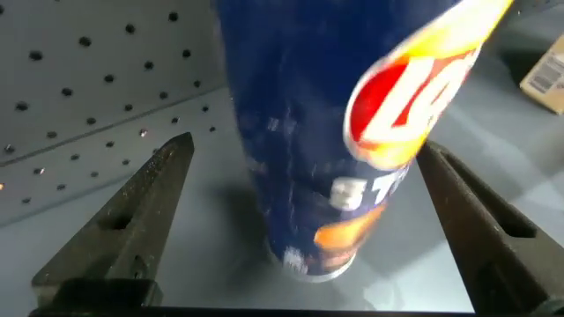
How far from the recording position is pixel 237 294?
19.7cm

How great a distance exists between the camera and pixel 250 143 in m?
0.10

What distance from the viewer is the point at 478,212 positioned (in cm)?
8.6

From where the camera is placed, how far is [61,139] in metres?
0.18

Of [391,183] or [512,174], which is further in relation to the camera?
[512,174]

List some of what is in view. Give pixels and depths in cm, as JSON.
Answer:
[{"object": "small can", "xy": [300, 132], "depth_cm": 7.7}]

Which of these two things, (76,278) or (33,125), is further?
(33,125)

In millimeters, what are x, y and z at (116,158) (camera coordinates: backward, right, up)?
(-218, -119, 7)

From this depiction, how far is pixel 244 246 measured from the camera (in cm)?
21.5

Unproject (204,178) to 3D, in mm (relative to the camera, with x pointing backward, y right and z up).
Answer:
(-246, -62, -9)

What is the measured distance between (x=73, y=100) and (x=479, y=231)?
0.662 feet

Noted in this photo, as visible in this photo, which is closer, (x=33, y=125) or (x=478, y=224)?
(x=478, y=224)

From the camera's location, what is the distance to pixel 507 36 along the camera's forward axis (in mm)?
355

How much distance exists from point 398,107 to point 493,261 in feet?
0.17

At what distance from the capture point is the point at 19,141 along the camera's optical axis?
0.17 metres

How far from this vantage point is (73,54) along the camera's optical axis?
0.15 metres

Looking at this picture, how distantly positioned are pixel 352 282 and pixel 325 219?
10.9 centimetres

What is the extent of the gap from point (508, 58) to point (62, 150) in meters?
0.44
